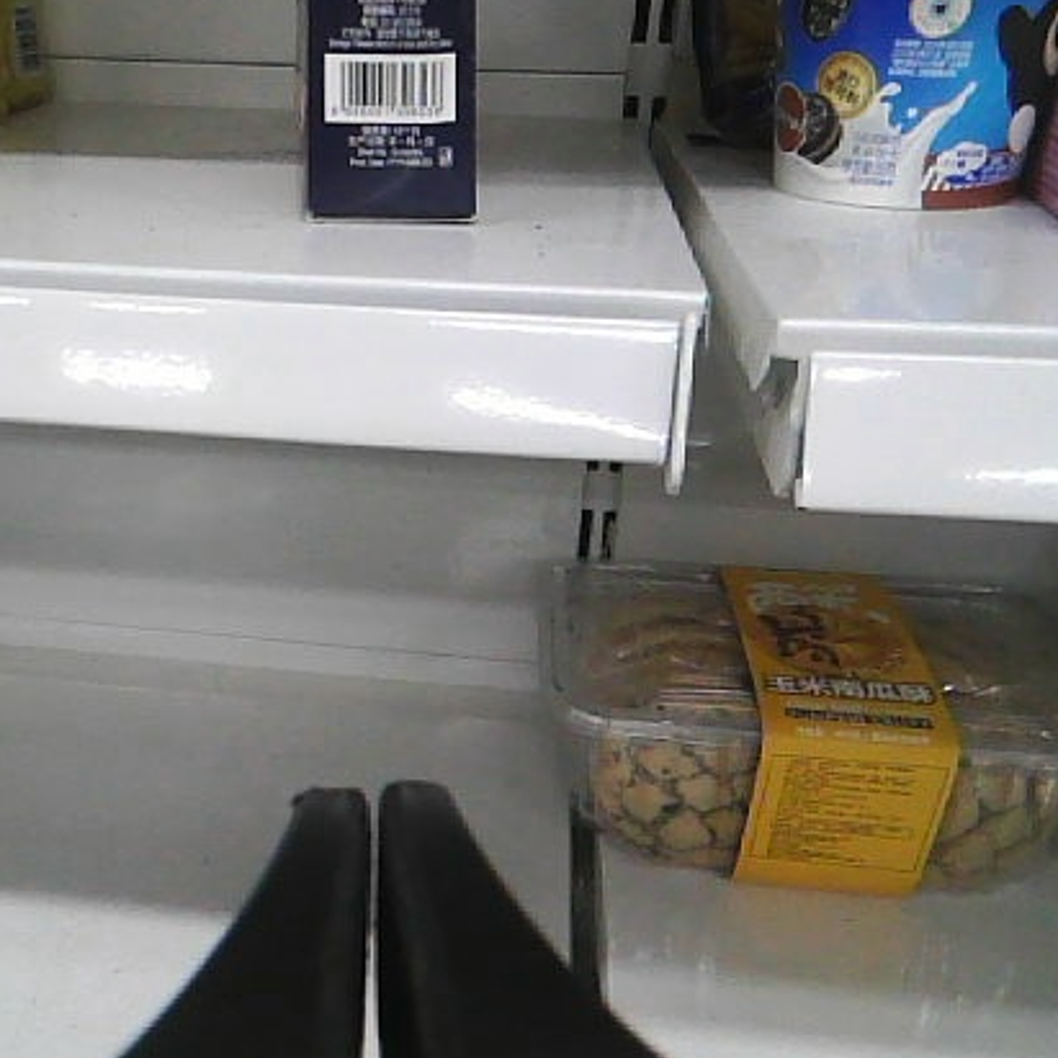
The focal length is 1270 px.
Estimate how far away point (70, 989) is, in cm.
49.3
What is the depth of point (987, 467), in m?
0.229
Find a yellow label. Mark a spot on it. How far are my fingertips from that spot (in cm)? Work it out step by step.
Where the fingertips would meet: at (366, 876), depth ≈ 12.0 cm
Yellow label: at (861, 742), depth ≈ 49.1 cm
Ahead = object depth - fingertip depth = 49.1 - 12.0 = 37.1 cm
Right of the fingertips ≈ 19.0 cm
Down from the fingertips ≈ 4.1 cm
Total distance = sqrt(ahead^2 + right^2 + down^2) = sqrt(37.1^2 + 19.0^2 + 4.1^2) = 41.9 cm
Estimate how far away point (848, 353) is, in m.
0.230
